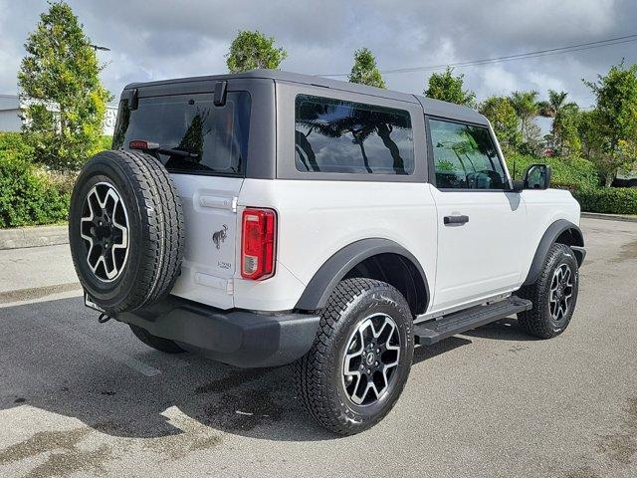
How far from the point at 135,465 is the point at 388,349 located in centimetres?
150

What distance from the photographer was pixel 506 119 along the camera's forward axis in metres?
33.3

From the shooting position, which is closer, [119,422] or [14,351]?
[119,422]

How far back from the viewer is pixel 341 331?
301 cm

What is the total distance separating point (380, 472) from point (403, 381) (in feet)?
2.34

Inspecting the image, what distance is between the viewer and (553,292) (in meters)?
5.07

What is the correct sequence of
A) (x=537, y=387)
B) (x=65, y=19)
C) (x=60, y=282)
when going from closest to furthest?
(x=537, y=387) < (x=60, y=282) < (x=65, y=19)

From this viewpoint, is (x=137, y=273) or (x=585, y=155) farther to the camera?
(x=585, y=155)

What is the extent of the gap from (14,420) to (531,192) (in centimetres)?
408

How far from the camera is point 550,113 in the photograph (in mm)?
42781

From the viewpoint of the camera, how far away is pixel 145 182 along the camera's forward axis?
282cm

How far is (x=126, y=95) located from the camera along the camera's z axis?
3754 mm

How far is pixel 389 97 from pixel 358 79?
17.6 meters

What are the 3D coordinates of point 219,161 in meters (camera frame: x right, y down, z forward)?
(-0.53, -0.41, 3.03)

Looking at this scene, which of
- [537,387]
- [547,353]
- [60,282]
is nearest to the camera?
[537,387]

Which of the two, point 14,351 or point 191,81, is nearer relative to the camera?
point 191,81

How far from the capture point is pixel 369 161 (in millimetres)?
3410

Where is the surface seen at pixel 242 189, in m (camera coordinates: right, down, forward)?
(-0.38, -0.24, 2.81)

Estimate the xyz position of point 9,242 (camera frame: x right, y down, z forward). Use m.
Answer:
(-4.66, 0.05, 8.55)

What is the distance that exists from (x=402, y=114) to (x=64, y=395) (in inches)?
110

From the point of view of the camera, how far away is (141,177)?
9.27ft

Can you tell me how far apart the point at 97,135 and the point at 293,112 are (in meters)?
9.54

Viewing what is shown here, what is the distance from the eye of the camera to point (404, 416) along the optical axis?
3479 millimetres
